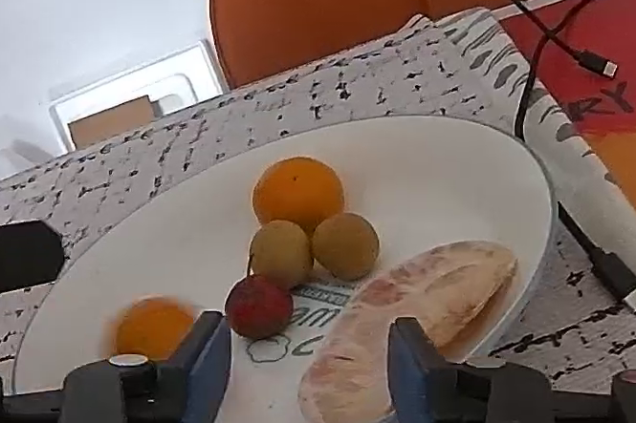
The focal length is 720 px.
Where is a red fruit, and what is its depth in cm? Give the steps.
Position in the image: (258, 306)
Edge pixels: (244, 337), (272, 281)
Size in pixels = √((272 − 244)² + (337 − 281)²) = 63 px
Actual size ≈ 2.4 cm
Distance from the camera = focal length × actual size / size in pixels = 720 × 2.4 / 63 = 27.4 cm
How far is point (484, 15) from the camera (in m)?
0.506
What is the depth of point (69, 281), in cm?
29.7
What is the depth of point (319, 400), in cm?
19.8
